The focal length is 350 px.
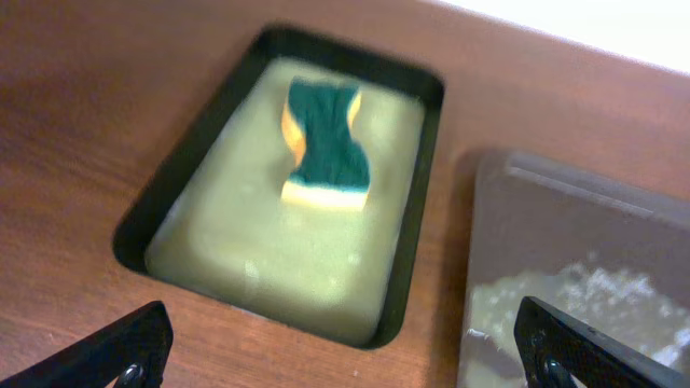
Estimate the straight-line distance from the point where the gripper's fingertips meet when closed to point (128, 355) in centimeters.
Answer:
5.1

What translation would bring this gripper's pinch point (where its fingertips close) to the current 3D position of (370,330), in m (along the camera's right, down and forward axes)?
(0.018, 0.061, 0.150)

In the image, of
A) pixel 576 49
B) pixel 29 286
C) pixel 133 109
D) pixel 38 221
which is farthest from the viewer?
pixel 576 49

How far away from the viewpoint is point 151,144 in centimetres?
30.0

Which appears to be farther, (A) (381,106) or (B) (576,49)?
(B) (576,49)

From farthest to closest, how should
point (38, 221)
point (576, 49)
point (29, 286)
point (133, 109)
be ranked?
point (576, 49) > point (133, 109) > point (38, 221) > point (29, 286)

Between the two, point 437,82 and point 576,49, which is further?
point 576,49

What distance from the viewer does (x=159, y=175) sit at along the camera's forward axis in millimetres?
244

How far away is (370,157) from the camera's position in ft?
1.060

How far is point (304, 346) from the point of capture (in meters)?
0.234

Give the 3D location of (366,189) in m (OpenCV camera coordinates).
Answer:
(0.015, -0.005, 0.272)

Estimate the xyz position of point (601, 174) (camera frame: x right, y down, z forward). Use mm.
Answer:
(268, -22, 365)

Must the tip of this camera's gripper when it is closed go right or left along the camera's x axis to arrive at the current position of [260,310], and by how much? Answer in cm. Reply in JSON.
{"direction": "left", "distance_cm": 5.8}

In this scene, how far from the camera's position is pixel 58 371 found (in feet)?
0.200

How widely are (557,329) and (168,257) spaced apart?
0.802 feet

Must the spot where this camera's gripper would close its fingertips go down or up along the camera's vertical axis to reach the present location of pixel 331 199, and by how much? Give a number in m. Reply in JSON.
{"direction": "up", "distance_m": 0.030}

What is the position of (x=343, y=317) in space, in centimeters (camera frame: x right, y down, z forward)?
(-0.2, 8.6, 24.6)

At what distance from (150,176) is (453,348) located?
270mm

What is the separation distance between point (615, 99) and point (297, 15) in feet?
1.367

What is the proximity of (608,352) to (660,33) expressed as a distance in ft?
2.036

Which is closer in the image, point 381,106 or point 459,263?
point 459,263

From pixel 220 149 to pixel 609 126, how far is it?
0.437 m

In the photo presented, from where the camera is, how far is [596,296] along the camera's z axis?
0.939 feet

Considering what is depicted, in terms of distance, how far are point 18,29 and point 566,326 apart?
507 mm

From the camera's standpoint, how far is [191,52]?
0.369 meters

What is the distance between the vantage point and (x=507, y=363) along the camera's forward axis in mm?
247

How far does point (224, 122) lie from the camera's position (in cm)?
31.3
